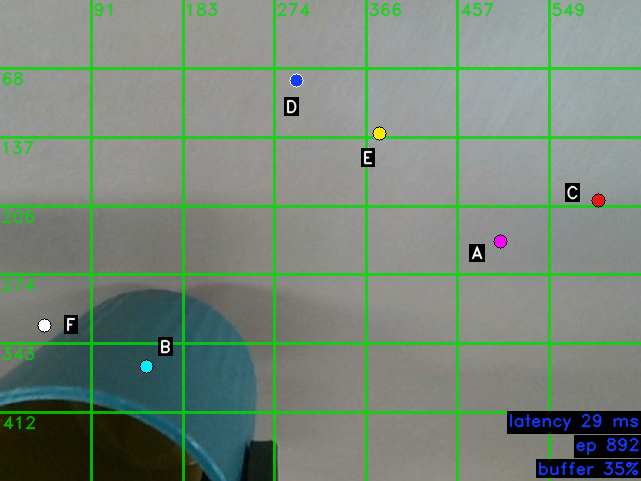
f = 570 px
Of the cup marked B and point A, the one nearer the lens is the cup marked B.
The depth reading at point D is 0.223 metres.
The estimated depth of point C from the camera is 0.238 metres.
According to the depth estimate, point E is 0.228 metres from the camera.
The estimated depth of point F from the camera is 0.229 metres.
